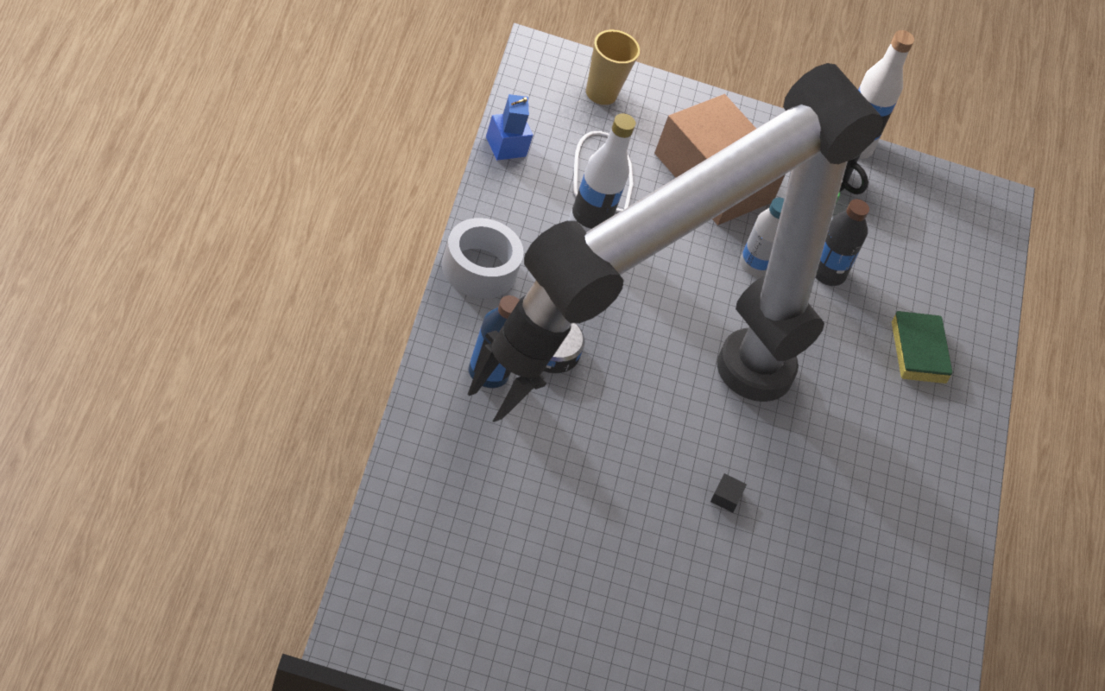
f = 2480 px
What's the camera depth reading for the block at 728,492? Round it. -> Around 3.3 meters.
What's the distance between the sponge at 921,347 and the block at 728,492? Round it. -> The distance is about 0.4 meters.
Guess how far the sponge at 921,347 is from the lens. Round it. -> 3.6 meters or so.
Can you measure the spot at pixel 975,551 to the spot at pixel 1013,463? Round it. -> It's about 1.0 meters.
Depth estimate for the spot at pixel 793,351, please. Round it. -> It's about 3.4 meters away.
how much behind the spot at pixel 770,318 is the spot at pixel 440,229
Round it. -> Something like 1.1 meters.
Which is the closer of the two, the spot at pixel 1013,463 or the spot at pixel 975,551? -> The spot at pixel 975,551 is closest.
Quick sanity check: the spot at pixel 569,35 more than 2 meters out from the camera? Reply YES or NO. -> YES
